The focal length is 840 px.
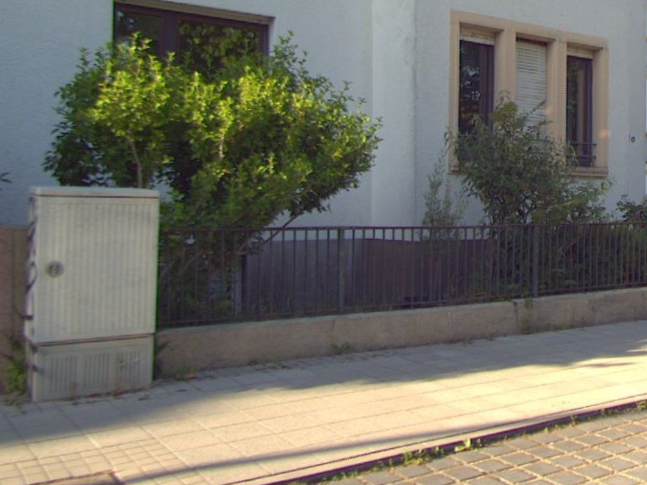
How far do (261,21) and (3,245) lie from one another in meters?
5.10

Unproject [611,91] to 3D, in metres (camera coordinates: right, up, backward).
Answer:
(4.18, 2.10, -11.66)

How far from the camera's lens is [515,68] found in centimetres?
1070

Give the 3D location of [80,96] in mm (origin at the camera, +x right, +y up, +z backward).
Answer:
(-1916, 1146, -7326)

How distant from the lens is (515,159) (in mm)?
9458

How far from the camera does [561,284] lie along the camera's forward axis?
8889mm

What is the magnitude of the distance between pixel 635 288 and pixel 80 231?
6052 millimetres

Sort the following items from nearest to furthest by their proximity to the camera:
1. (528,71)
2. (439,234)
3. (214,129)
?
(214,129) → (439,234) → (528,71)

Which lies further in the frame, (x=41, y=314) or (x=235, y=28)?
(x=235, y=28)

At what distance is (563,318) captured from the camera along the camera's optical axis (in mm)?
8689

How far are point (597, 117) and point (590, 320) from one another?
3.94 metres

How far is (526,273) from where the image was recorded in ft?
28.7

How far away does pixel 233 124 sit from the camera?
6.98 m

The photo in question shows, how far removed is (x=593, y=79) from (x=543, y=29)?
1.27m

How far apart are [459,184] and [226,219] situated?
165 inches

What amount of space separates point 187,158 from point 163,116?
967 millimetres

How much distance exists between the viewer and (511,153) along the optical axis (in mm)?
9248

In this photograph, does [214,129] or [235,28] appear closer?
[214,129]

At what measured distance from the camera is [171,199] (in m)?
7.82

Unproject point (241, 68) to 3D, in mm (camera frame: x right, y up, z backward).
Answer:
(-703, 1495, -7745)

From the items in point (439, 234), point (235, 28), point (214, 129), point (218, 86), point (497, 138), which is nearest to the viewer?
point (214, 129)

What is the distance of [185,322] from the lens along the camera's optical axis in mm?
6851

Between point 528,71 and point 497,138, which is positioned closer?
point 497,138
